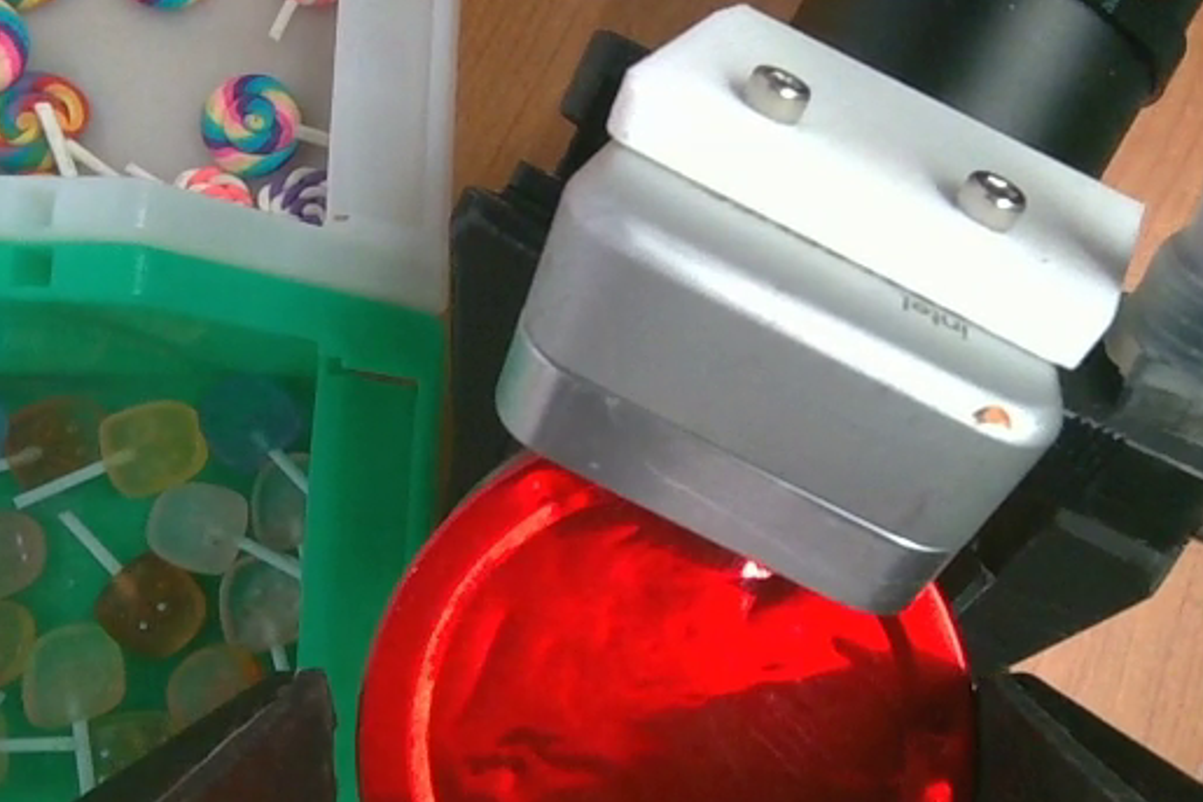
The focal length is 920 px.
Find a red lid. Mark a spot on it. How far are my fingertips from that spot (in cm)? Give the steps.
Where the fingertips would meet: pixel (651, 729), depth ≈ 9.5 cm
Red lid: pixel (636, 747), depth ≈ 9.1 cm
Ahead = object depth - fingertip depth = 9.1 - 9.5 = -0.4 cm
Right of the fingertips ≈ -0.2 cm
Down from the fingertips ≈ 0.0 cm
Total distance = √(ahead² + right² + down²) = √((-0.4)² + (-0.2)² + 0.0²) = 0.4 cm
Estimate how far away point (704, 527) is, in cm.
7.6
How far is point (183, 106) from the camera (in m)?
0.226
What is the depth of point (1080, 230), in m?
0.081
